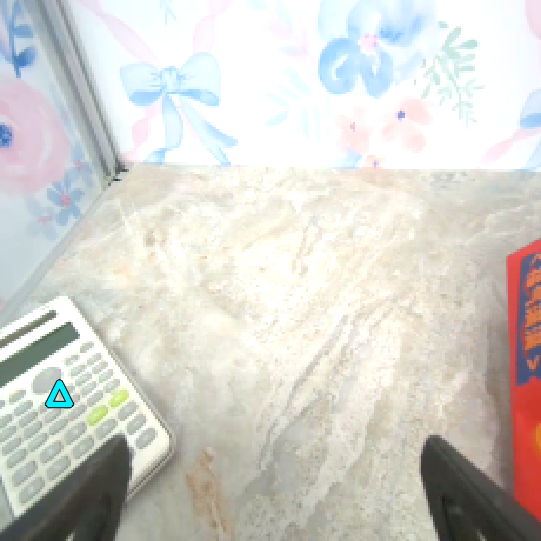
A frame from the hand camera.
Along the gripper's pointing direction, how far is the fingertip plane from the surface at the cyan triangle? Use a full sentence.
Depth-wise, along the approach, the surface at the cyan triangle lies in front of the fingers by 3.5 inches.

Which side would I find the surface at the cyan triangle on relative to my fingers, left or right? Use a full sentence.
With the gripper as reference, the surface at the cyan triangle sits to the left.

